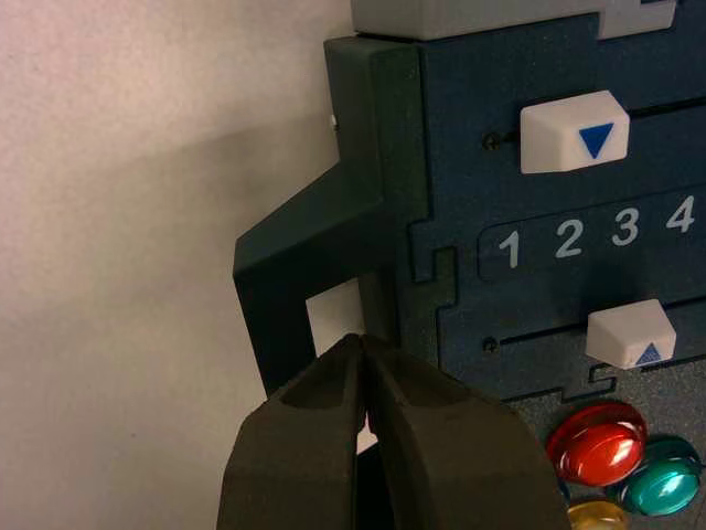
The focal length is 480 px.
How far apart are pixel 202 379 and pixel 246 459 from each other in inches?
5.90

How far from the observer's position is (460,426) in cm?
8.1

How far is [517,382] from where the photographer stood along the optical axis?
0.14 metres

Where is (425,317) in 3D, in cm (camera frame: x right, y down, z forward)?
(1.7, 1.3, 11.7)

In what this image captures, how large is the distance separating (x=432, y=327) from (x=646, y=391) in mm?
77

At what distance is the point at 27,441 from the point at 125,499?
5.9cm

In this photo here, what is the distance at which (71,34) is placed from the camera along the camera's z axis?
14.4 centimetres

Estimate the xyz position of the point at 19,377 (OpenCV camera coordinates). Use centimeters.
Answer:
(-14.2, 4.8, 19.5)

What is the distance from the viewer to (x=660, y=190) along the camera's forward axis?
0.11 meters

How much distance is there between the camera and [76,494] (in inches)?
9.13

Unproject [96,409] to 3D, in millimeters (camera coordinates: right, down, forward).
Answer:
(-115, 65, 208)

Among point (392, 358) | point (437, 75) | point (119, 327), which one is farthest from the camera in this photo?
point (119, 327)

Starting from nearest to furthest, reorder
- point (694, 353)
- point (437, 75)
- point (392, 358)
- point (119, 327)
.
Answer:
1. point (437, 75)
2. point (392, 358)
3. point (694, 353)
4. point (119, 327)

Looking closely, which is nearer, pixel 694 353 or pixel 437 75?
pixel 437 75

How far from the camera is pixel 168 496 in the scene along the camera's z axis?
243mm

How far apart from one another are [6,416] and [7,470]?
1.42 inches

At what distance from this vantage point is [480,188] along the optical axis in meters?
0.10

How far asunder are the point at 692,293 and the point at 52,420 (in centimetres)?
24.8

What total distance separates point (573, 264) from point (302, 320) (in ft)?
0.22

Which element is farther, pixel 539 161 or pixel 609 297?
pixel 609 297

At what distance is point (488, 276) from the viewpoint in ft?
0.38

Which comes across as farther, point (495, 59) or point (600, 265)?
point (600, 265)

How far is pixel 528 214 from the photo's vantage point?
110 millimetres
